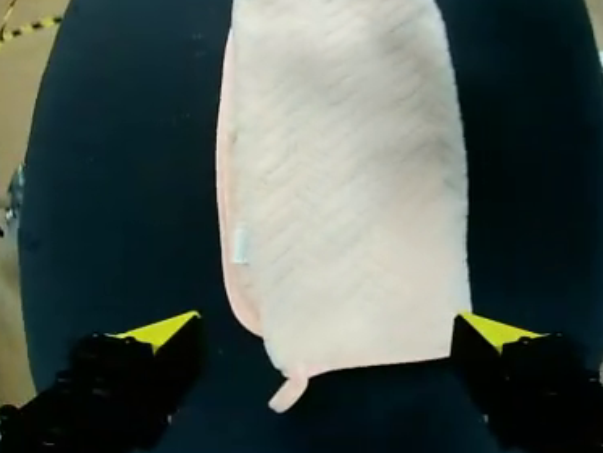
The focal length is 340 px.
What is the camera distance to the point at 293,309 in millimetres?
247

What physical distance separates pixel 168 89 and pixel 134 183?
0.090m

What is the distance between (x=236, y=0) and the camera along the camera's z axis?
0.782ft

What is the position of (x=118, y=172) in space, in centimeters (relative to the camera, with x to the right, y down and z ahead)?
(-16.7, -4.5, 27.9)

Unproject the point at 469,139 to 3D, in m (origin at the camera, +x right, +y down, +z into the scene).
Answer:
(0.150, -0.075, 0.272)

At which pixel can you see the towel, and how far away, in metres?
[341,160], 0.247 metres

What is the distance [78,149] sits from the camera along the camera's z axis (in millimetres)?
280

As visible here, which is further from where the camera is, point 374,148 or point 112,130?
point 112,130

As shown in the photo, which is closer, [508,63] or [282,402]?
[282,402]

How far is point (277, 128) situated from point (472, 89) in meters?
0.186

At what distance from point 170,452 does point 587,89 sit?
60.3cm

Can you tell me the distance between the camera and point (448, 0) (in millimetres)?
270

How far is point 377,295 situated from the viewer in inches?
9.45

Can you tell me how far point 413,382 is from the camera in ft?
0.900

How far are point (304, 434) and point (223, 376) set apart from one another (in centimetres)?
9.2

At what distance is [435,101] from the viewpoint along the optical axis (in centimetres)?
24.2

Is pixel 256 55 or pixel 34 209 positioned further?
pixel 34 209

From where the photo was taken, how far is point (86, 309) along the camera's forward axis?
28.0cm
